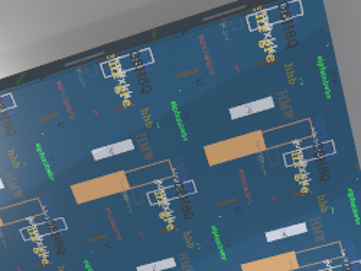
| the book at pixel column 113, row 213 z-depth | 251 millimetres |
| point column 291, row 136 range from camera | 242 millimetres |
| distance between the book at pixel column 113, row 213 and point column 244, row 2 | 93 millimetres |
| point column 301, row 32 to point column 260, row 142 straight line | 42 millimetres |
| point column 301, row 32 camera range | 228 millimetres |
| point column 244, row 2 range from camera | 241 millimetres |
